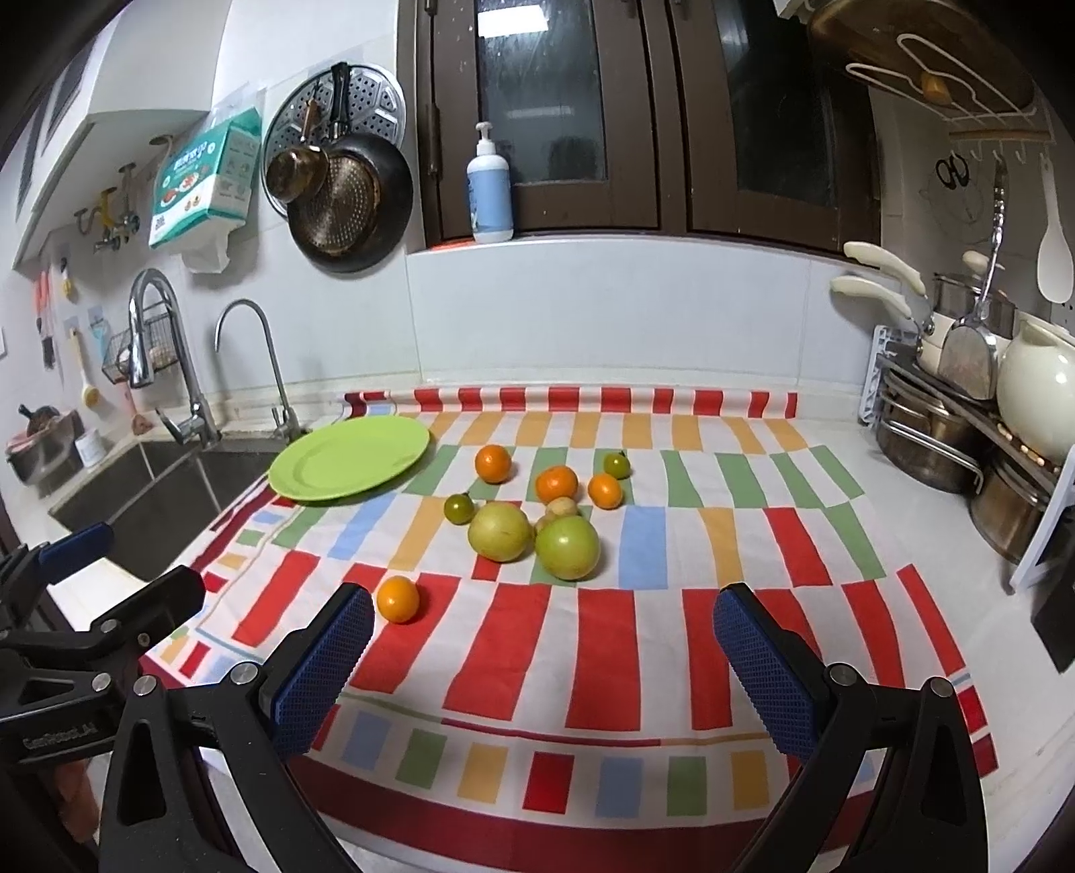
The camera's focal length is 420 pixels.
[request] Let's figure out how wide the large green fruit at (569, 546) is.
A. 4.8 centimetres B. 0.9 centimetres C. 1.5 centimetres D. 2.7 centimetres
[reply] A. 4.8 centimetres
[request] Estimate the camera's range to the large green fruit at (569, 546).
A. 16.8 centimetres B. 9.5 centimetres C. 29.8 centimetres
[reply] C. 29.8 centimetres
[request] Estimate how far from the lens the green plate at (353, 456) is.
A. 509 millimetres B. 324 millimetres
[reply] A. 509 millimetres
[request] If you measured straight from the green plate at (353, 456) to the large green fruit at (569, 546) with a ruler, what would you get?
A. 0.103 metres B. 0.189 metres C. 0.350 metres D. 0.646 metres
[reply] C. 0.350 metres
